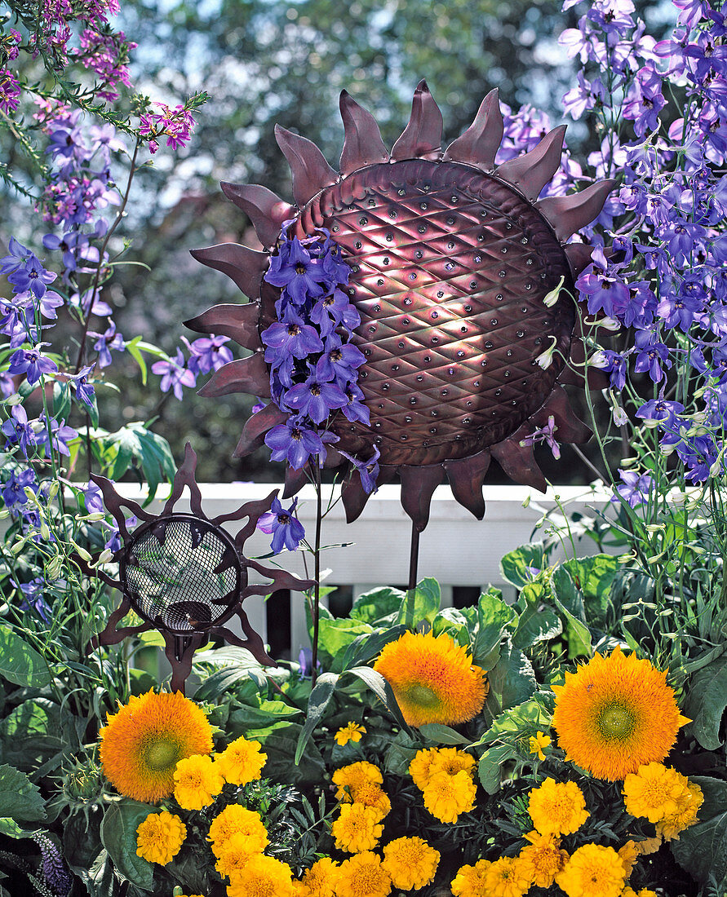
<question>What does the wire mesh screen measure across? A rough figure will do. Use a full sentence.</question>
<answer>From the image, the width of the wire mesh screen is estimated at 11 centimeters.</answer>
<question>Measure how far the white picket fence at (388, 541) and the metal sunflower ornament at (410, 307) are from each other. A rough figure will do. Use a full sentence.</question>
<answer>The distance from the white picket fence at (388, 541) to the metal sunflower ornament at (410, 307) is 34 centimeters.</answer>
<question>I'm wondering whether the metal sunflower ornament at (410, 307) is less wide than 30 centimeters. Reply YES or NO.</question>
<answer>NO.</answer>
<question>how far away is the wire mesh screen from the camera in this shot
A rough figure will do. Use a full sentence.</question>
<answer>By my estimate, the wire mesh screen is 114 centimeters from the camera.</answer>
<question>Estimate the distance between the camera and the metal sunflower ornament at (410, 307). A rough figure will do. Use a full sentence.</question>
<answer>By my estimate, the metal sunflower ornament at (410, 307) is 112 centimeters from the camera.</answer>
